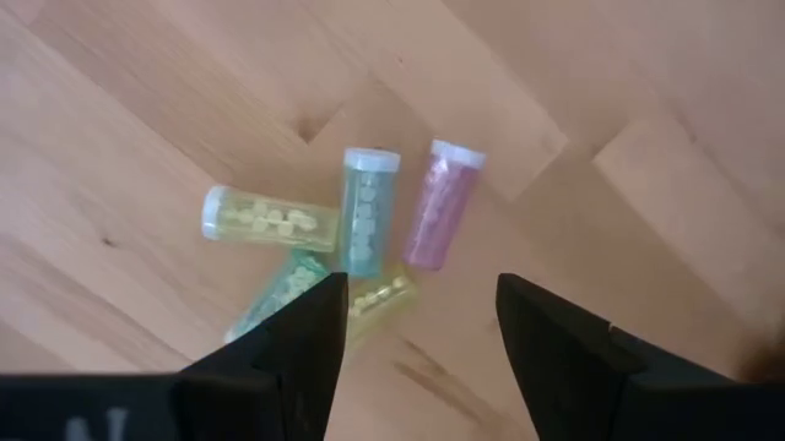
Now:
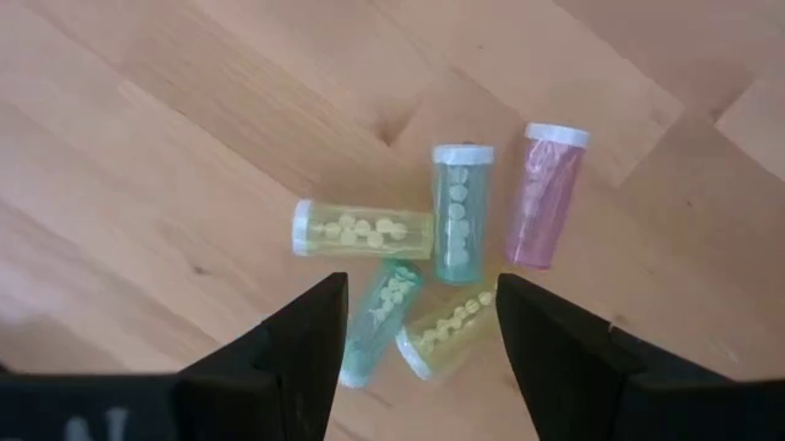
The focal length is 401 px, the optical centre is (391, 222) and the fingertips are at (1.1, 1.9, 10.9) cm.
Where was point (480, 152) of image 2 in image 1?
[386, 160]
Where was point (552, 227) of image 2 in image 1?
[445, 234]
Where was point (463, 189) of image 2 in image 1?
[370, 192]
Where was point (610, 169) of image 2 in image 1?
[503, 185]
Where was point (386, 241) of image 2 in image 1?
[295, 232]
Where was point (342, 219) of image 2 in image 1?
[256, 207]
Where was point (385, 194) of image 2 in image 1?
[299, 187]
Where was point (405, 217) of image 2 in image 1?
[314, 212]
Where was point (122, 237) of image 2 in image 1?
[26, 201]
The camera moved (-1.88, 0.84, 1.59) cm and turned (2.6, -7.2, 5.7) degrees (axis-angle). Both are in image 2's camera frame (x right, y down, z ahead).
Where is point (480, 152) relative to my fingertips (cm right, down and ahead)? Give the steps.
Same point in image 1: (386, 160)
Lens distortion: small
Without the rotation = (386, 160) rotated by (-2.6, 7.2, -5.7) degrees = (431, 177)
Parallax in x = 431 - 480 = -49 px
Pixels from centre = 431 - 391 = 40 px
Depth = (focal length × move right - pixels from centre × move ahead) / parallax = (401 × (-1.88) - 40 × 1.59) / (-49) = (-753.88 - 63.6) / (-49) = -817.48 / (-49) = 16.7 cm
Right of the camera = (x - centre x) × depth / focal length = (480 - 391) × 16.7 / 401 = 3.7 cm
Down from the camera = (y - centre y) × depth / focal length = (152 - 222) × 16.7 / 401 = -2.9 cm
Offset = (right, down, depth) - fingertips = (3.7, -2.9, 16.7) - (1.1, 1.9, 10.9) = (2.6, -4.8, 5.8) cm
If I closed now, would that point be between the fingertips? no
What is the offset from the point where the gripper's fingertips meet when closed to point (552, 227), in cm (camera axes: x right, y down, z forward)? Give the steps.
Same point in image 1: (445, 234)
Lens distortion: small
Without the rotation = (445, 234) rotated by (-2.6, 7.2, -5.7) degrees = (499, 245)
Parallax in x = 499 - 552 = -53 px
Pixels from centre = 499 - 391 = 108 px
Depth = (focal length × move right - pixels from centre × move ahead) / parallax = (401 × (-1.88) - 108 × 1.59) / (-53) = (-753.88 - 171.72) / (-53) = -925.6 / (-53) = 17.5 cm
Right of the camera = (x - centre x) × depth / focal length = (552 - 391) × 17.5 / 401 = 7.0 cm
Down from the camera = (y - centre y) × depth / focal length = (227 - 222) × 17.5 / 401 = 0.2 cm
Offset = (right, down, depth) - fingertips = (7.0, 0.2, 17.5) - (1.1, 1.9, 10.9) = (5.9, -1.7, 6.6) cm
If I closed now, would that point be between the fingertips? no
